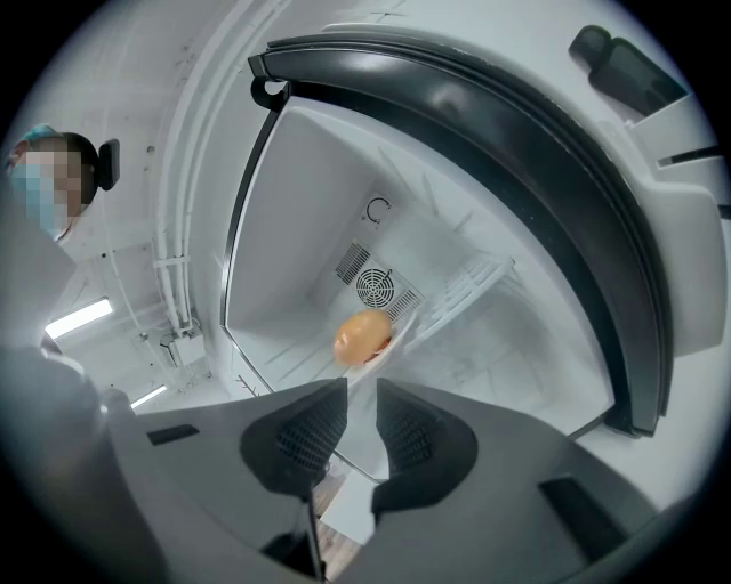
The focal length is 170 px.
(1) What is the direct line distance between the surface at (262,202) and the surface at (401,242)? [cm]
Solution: 23.0 centimetres
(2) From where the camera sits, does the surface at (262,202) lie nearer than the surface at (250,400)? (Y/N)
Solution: N
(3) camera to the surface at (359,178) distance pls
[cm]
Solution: 25.2 centimetres
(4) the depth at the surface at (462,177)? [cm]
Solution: 7.9 centimetres
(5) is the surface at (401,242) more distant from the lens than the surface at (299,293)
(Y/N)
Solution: N
